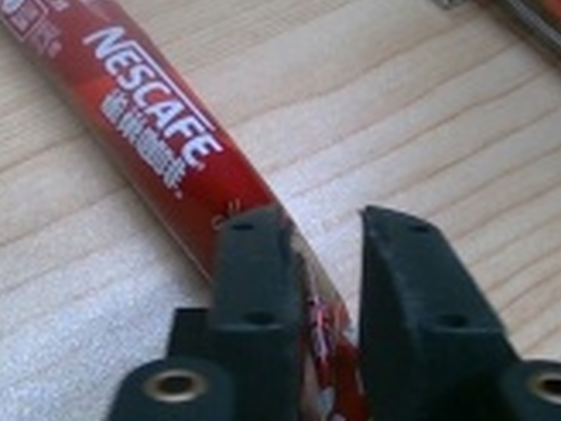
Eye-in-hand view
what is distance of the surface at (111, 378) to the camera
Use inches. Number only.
4.5

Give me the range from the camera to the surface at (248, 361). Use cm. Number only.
7.2

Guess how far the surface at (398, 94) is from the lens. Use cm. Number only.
15.8

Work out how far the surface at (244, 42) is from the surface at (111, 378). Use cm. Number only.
7.9

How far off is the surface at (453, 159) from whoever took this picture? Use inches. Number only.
5.9

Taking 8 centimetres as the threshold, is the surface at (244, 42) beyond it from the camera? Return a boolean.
True

